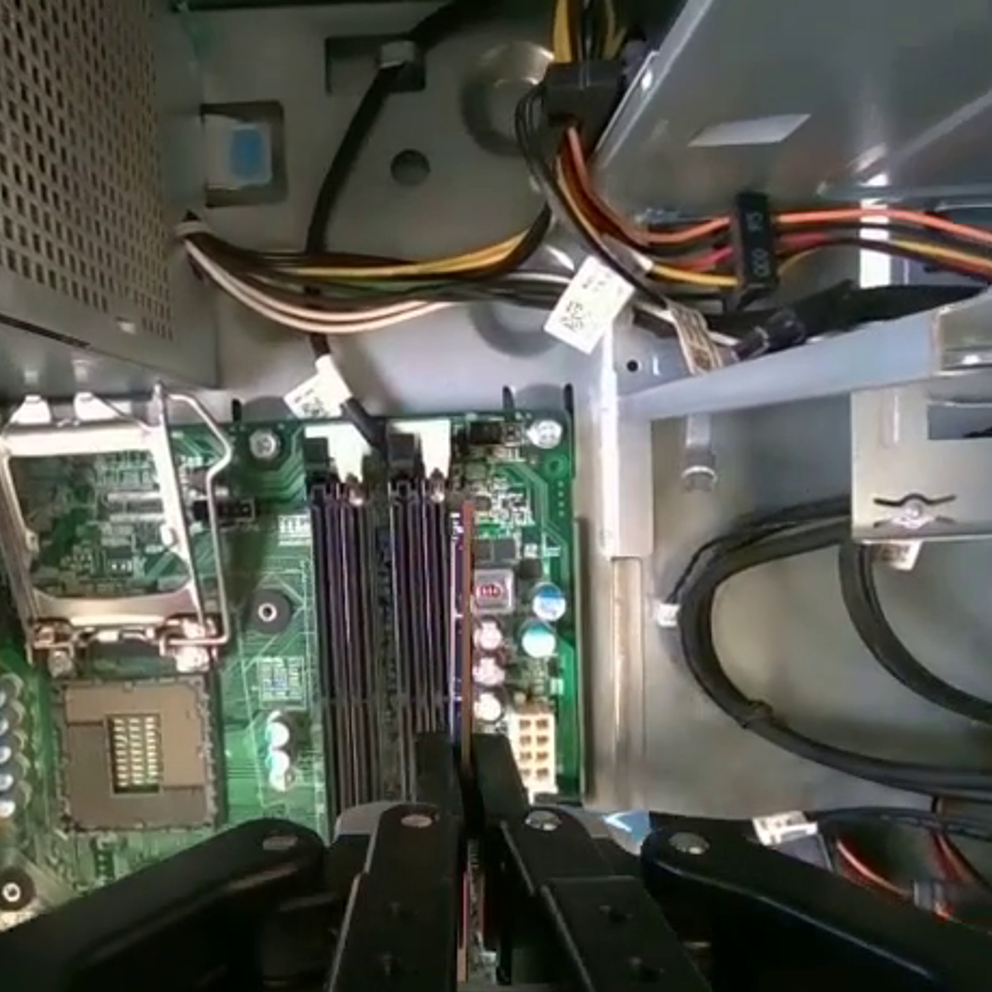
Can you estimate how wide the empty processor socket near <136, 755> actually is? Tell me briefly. The breadth of the empty processor socket near <136, 755> is about 0.039 m.
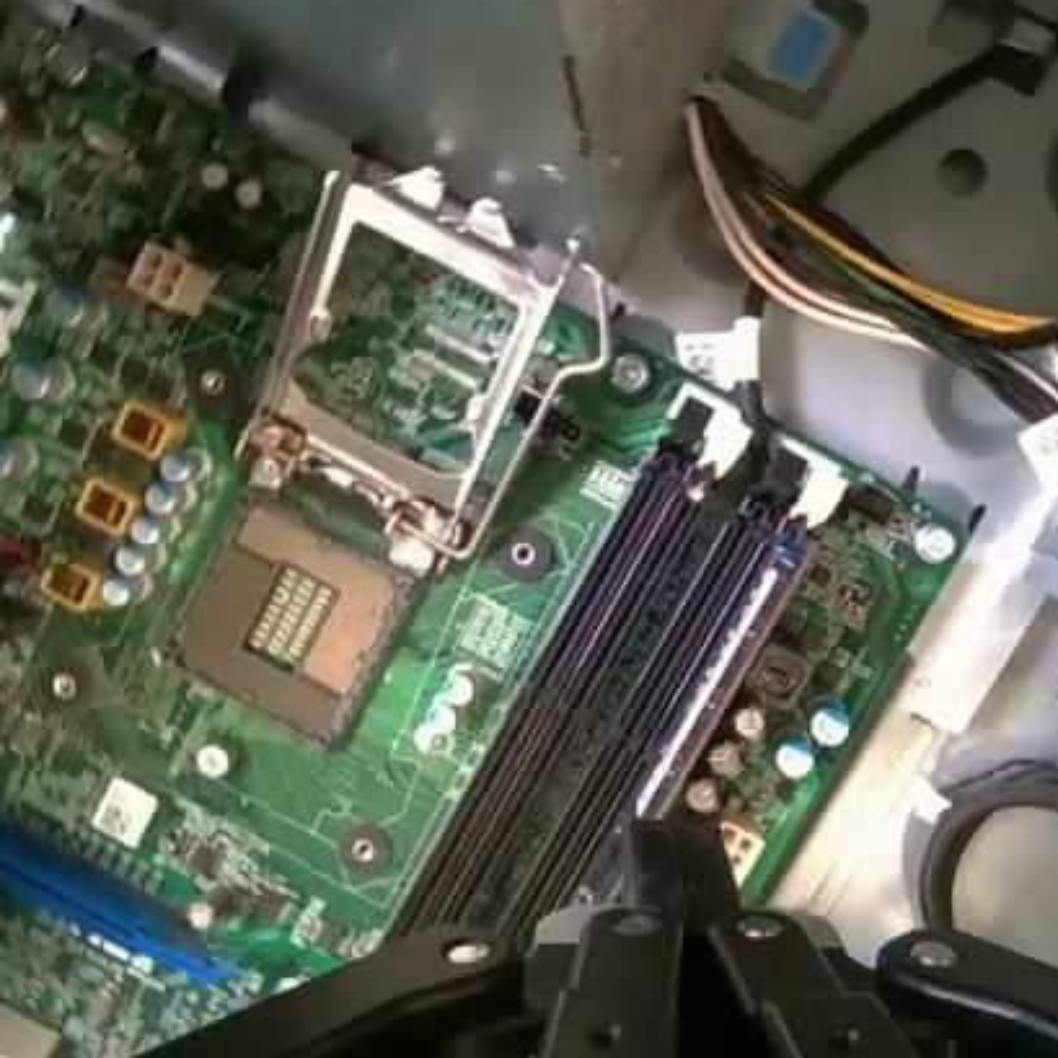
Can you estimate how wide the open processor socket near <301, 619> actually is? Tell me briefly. The breadth of the open processor socket near <301, 619> is about 0.040 m.
